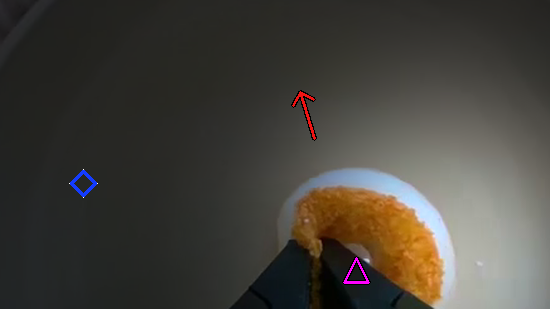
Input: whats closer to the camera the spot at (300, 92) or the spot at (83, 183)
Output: The spot at (83, 183).
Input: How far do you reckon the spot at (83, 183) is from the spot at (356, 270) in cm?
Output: Approx. 7.6 cm.
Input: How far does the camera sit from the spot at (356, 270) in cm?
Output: Approx. 8.2 cm.
